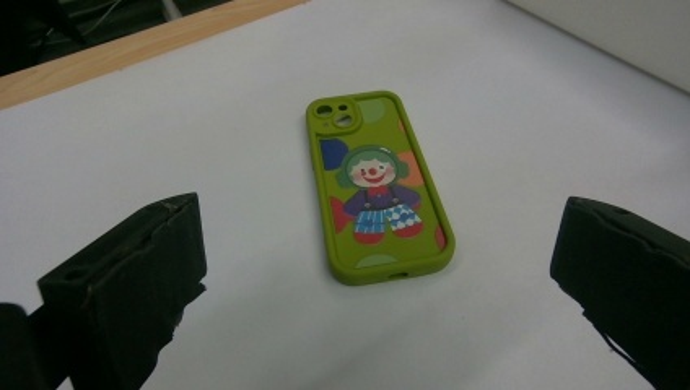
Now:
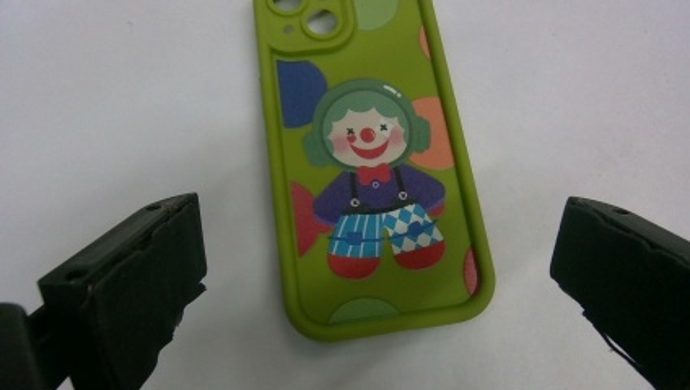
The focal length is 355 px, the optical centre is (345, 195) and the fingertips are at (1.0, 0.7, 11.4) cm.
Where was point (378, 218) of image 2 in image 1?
[381, 212]
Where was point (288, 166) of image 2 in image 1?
[328, 189]
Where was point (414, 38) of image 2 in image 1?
[395, 125]
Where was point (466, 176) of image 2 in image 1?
[431, 188]
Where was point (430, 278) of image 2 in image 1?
[415, 242]
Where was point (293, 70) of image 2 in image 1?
[329, 143]
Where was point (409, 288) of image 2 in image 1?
[403, 248]
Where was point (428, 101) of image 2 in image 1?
[406, 153]
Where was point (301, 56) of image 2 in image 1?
[333, 136]
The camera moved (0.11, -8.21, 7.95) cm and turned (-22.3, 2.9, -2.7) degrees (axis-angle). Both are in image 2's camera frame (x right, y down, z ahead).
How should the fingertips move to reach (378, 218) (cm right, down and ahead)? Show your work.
Same point in image 1: (381, 212)
Lens distortion: small
Corrected for the turn = (381, 212) rotated by (22.3, -2.9, 2.7) degrees = (367, 71)
Parallax in y = 71 - 218 = -147 px
Pixels from centre = 71 - 195 = -124 px
Depth = (focal length * move down - pixels from centre * move ahead) / parallax = (355 * (-8.21) - (-124) * 7.95) / (-147) = (-2914.55 - (-985.8)) / (-147) = -1928.75 / (-147) = 13.1 cm
Right of the camera = (x - centre x) * depth / focal length = (378 - 345) * 13.1 / 355 = 1.2 cm
Down from the camera = (y - centre y) * depth / focal length = (218 - 195) * 13.1 / 355 = 0.8 cm
Offset = (right, down, depth) - fingertips = (1.2, 0.8, 13.1) - (1.0, 0.7, 11.4) = (0.2, 0.1, 1.7) cm
Between the fingers? no
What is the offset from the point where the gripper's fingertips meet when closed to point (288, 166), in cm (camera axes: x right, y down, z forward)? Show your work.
Same point in image 1: (328, 189)
Lens distortion: small
Corrected for the turn = (328, 189) rotated by (22.3, -2.9, 2.7) degrees = (311, 41)
Parallax in y = 41 - 166 = -125 px
Pixels from centre = 41 - 195 = -154 px
Depth = (focal length * move down - pixels from centre * move ahead) / parallax = (355 * (-8.21) - (-154) * 7.95) / (-125) = (-2914.55 - (-1224.3)) / (-125) = -1690.25 / (-125) = 13.5 cm
Right of the camera = (x - centre x) * depth / focal length = (288 - 345) * 13.5 / 355 = -2.2 cm
Down from the camera = (y - centre y) * depth / focal length = (166 - 195) * 13.5 / 355 = -1.1 cm
Offset = (right, down, depth) - fingertips = (-2.2, -1.1, 13.5) - (1.0, 0.7, 11.4) = (-3.2, -1.8, 2.1) cm
Between the fingers? no
